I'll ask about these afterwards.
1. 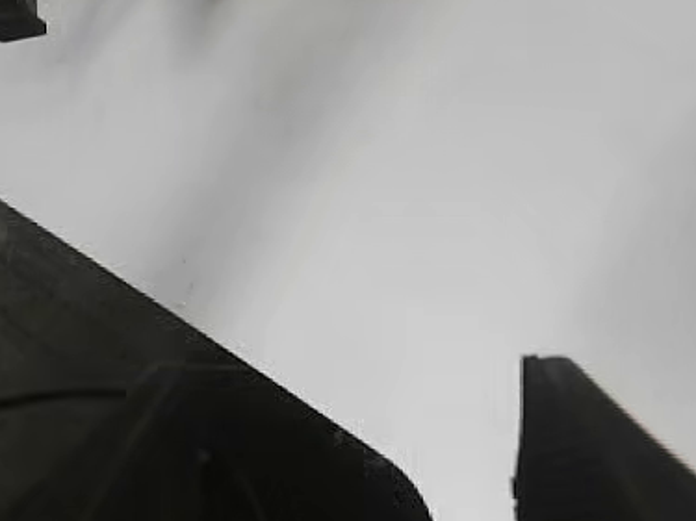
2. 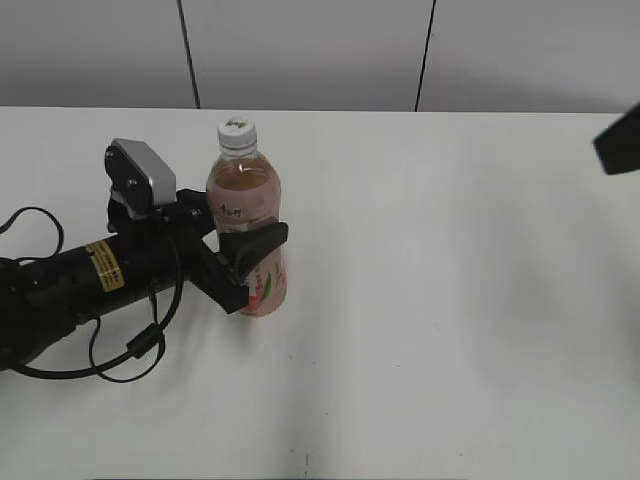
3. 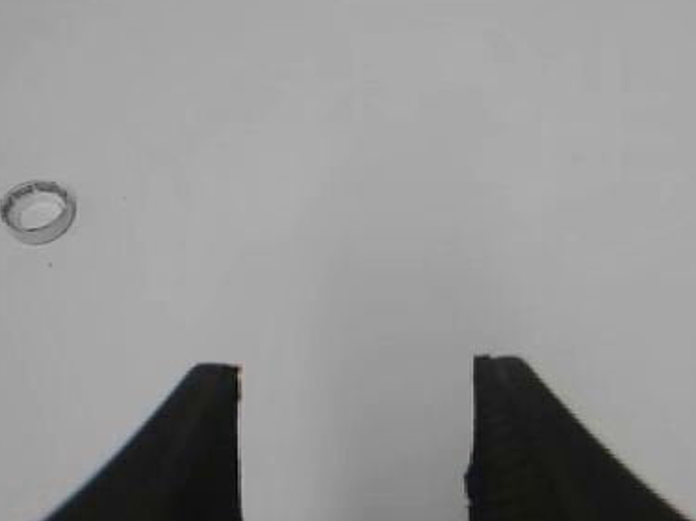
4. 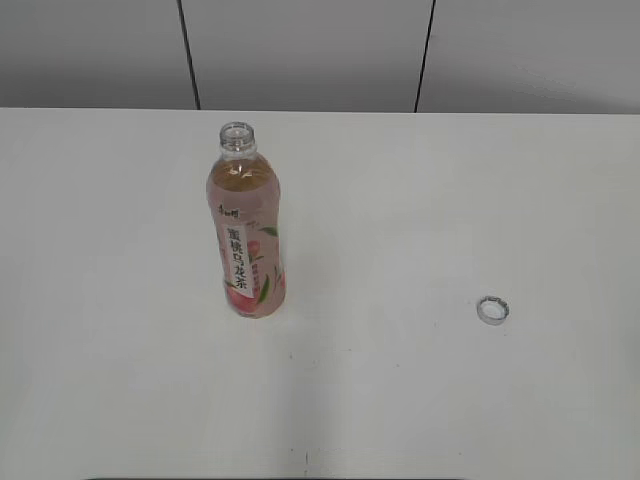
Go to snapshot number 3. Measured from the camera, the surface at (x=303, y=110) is 18.4 in away.
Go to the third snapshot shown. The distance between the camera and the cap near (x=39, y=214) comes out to 16.9 in.
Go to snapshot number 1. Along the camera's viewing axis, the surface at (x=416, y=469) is 15.6 in out.
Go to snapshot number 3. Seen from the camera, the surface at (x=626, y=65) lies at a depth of 19.2 in.
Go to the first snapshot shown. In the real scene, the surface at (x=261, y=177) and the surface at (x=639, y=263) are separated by 7.1 in, point to point.
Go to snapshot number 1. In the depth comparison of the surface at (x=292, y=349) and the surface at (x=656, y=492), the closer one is the surface at (x=656, y=492).
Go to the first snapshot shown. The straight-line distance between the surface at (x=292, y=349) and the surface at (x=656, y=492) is 13.5 in.
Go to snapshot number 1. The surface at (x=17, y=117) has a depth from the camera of 19.4 in.
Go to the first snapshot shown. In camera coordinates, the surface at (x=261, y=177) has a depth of 17.3 in.
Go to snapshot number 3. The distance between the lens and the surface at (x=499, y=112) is 18.4 in.
